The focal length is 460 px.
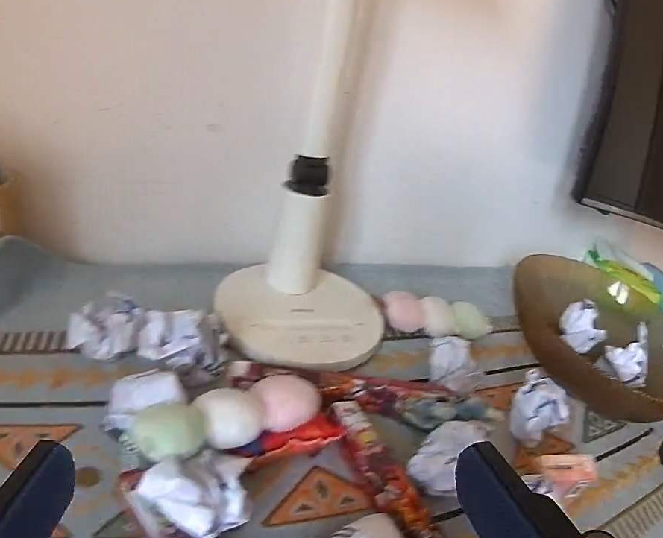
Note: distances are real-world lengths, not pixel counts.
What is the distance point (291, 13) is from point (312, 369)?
31.9 cm

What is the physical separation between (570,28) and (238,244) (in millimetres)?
504

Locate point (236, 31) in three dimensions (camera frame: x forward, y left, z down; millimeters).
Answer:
(372, 79, -218)

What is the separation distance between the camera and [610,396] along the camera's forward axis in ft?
1.119

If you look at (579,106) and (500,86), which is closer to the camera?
(500,86)

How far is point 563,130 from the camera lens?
547 mm

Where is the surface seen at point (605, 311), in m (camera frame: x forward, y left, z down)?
(0.526, -0.365, 0.045)

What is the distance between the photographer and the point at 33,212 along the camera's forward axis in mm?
381

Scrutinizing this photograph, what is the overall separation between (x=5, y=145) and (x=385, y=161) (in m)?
0.389

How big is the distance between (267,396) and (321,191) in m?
0.204

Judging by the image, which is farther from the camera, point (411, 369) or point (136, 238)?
point (136, 238)

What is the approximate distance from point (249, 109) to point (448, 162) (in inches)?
9.33

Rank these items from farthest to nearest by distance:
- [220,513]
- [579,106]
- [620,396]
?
[579,106], [620,396], [220,513]

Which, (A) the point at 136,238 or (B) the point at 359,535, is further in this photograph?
(A) the point at 136,238

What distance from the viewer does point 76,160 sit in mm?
376

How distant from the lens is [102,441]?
252 mm

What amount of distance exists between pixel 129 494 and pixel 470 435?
0.671 ft

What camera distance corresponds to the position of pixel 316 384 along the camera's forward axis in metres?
0.326

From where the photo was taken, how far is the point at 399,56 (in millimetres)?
435

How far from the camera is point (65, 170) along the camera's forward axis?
37.7cm

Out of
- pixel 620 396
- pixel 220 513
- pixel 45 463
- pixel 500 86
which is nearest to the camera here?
pixel 45 463

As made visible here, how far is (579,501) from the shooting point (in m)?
0.288

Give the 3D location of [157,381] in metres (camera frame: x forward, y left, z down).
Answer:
(0.268, 0.109, 0.070)
